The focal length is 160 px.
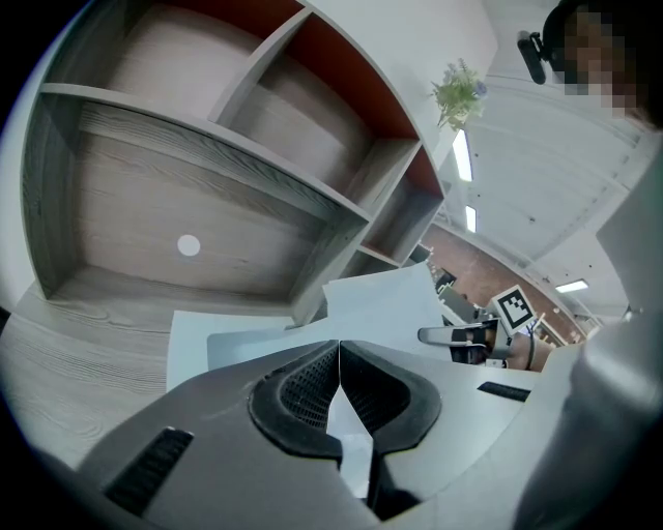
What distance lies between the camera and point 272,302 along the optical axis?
445 mm

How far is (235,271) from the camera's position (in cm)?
36.0

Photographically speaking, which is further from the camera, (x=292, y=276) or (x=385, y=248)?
(x=385, y=248)

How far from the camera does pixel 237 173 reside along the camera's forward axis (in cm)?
24.0

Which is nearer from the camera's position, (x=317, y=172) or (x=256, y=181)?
(x=256, y=181)

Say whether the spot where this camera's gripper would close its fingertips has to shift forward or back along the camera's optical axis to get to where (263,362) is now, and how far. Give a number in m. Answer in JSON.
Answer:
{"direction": "back", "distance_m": 0.040}

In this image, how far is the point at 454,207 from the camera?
3.459 meters

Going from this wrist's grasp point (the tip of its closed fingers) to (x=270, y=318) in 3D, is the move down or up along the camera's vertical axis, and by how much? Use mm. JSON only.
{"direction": "down", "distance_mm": 64}

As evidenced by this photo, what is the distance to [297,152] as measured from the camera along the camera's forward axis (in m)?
0.281

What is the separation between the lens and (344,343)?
10.3cm

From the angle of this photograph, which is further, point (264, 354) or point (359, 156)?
point (359, 156)

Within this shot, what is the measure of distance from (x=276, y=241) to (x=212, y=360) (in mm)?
287

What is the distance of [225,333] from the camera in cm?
23.5

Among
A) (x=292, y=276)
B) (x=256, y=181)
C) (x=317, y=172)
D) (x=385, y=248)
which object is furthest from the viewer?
(x=385, y=248)

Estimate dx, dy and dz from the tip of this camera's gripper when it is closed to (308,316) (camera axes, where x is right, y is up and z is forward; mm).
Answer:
(-79, -84, 298)

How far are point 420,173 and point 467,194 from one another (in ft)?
11.776

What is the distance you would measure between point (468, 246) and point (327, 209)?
5.117 meters

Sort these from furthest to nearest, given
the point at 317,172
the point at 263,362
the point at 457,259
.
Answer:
the point at 457,259
the point at 317,172
the point at 263,362

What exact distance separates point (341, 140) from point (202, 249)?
403mm

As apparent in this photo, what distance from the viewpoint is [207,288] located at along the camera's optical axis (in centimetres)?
33.8

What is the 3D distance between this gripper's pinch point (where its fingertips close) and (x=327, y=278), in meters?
0.270

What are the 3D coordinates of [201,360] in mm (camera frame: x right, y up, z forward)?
(-199, -143, 170)

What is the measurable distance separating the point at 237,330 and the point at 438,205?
0.649 m

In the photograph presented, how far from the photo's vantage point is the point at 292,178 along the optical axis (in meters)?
0.292

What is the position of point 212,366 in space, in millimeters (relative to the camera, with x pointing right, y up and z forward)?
(-192, -161, 184)

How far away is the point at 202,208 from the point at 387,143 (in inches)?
17.26

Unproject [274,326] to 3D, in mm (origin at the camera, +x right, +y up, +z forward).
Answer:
(-136, -138, 326)
